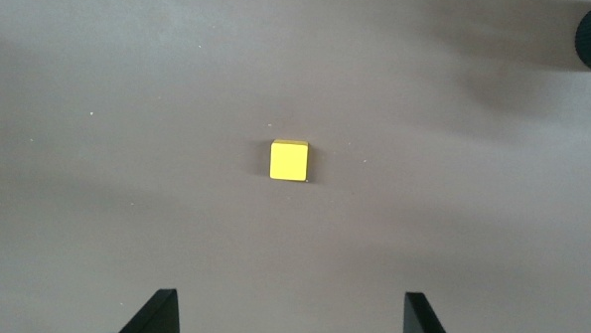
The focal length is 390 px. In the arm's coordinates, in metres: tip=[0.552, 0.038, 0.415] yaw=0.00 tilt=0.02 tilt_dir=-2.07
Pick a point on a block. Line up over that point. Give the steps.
Block: at (290, 154)
Where the gripper would land: (313, 163)
Gap right in the picture: about -0.030 m
Gap up in the picture: about 0.020 m
Picture right, in the arm's axes = (cos(yaw), sin(yaw)) = (cos(0.00), sin(0.00)) = (1.000, 0.000)
Picture up, in the arm's axes = (-sin(yaw), cos(yaw)) = (0.000, 1.000)
Move = gap right * picture right + gap up * picture up = -0.030 * (1.000, 0.000) + 0.020 * (0.000, 1.000) = (-0.030, 0.020) m
New position = tip + move = (0.552, 0.038) + (-0.030, 0.020) = (0.522, 0.058) m
Distance to move = sqrt((-0.030)^2 + 0.020^2) = 0.036 m
Lined up to begin with (within 0.02 m)? 0.036 >= 0.02, so no
